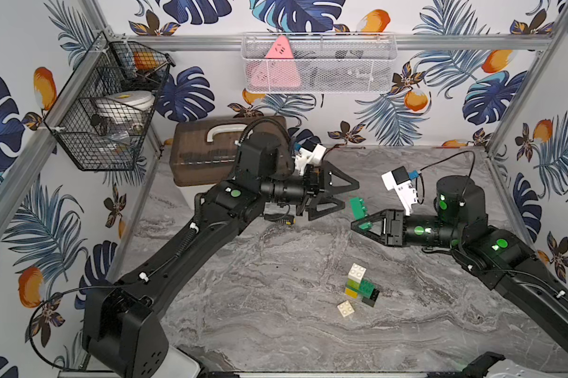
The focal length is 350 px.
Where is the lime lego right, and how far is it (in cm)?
(366, 287), 85.4 cm
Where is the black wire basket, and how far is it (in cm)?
(104, 114), 82.1 cm
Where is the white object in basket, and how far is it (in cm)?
(131, 105), 81.3 cm
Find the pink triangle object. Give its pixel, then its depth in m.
(278, 66), 0.934 m
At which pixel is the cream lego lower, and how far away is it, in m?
(345, 309), 0.860 m
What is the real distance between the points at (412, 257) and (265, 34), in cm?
72.7
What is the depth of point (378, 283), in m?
0.922
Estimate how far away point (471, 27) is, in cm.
93.3
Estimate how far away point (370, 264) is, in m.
0.963
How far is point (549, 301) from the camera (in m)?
0.465
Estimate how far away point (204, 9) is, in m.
0.900
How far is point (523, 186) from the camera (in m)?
1.105
